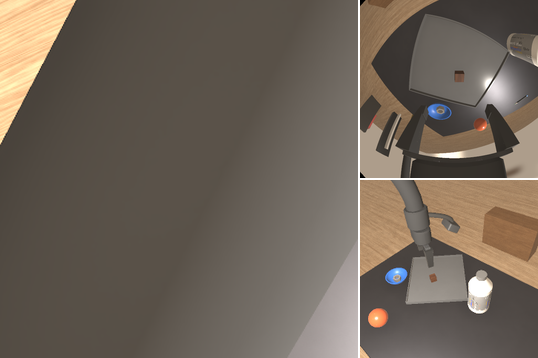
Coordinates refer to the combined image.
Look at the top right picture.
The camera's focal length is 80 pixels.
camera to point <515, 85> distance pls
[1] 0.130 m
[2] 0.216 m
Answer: 2
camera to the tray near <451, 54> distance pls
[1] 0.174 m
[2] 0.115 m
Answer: 1
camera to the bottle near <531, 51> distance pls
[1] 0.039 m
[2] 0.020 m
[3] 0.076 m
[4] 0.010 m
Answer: 3
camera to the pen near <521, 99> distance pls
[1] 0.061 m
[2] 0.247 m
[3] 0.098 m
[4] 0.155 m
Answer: 2
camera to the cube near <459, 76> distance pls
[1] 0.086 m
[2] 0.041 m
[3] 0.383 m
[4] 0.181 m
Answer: 4
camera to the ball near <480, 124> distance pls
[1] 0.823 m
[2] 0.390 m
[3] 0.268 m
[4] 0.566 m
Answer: 3
